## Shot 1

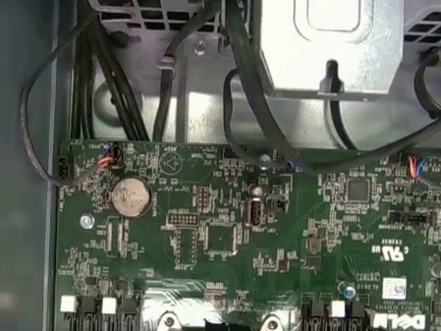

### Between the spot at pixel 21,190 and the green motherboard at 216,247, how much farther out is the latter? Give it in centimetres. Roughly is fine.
4 cm

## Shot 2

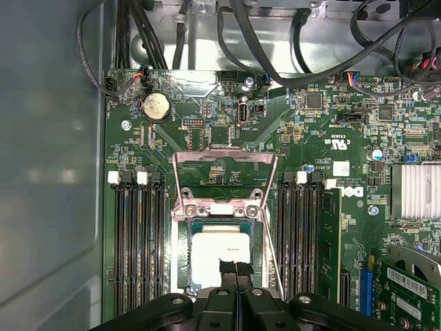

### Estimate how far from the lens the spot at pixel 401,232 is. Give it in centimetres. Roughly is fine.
22 cm

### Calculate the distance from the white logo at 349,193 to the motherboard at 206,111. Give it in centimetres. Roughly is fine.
13 cm

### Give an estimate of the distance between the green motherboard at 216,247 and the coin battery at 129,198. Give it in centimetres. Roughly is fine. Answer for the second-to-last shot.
5 cm

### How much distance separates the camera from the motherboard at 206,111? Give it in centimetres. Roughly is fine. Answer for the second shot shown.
21 cm

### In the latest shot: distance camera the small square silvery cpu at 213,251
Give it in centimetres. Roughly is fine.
20 cm

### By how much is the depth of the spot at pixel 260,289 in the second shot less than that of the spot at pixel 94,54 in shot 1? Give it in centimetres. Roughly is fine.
11 cm

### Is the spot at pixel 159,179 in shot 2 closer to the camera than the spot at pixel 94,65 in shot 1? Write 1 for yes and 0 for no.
1

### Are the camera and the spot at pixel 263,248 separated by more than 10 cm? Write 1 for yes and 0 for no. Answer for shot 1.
1

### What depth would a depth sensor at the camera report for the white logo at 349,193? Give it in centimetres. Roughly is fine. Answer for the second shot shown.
22 cm

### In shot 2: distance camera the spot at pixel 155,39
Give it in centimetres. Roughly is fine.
22 cm

